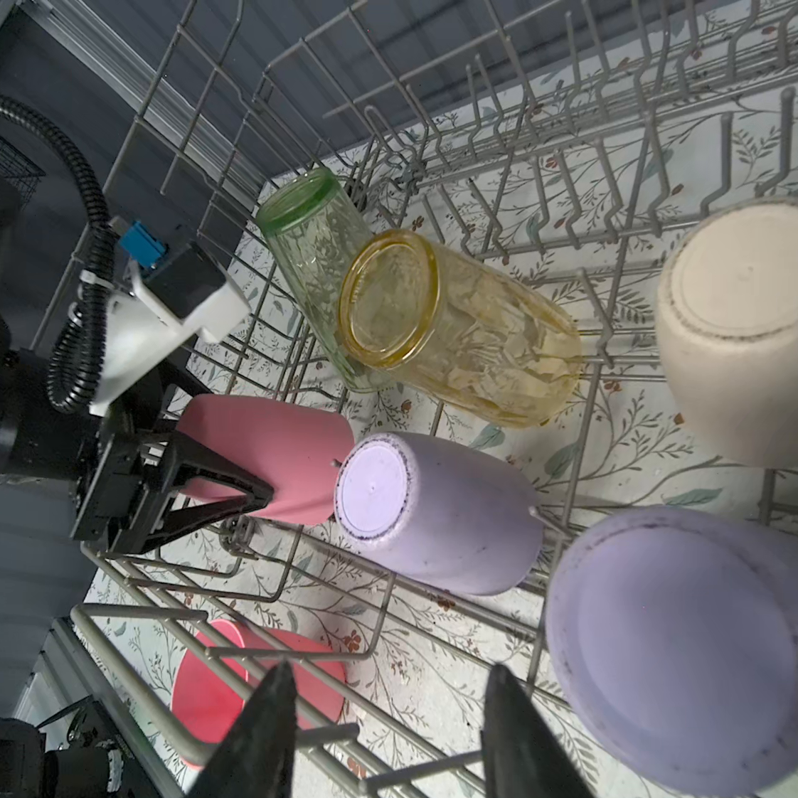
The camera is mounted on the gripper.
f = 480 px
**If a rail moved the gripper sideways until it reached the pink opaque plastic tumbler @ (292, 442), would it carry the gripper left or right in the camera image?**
left

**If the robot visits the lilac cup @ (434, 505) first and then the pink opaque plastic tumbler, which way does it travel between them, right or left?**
left

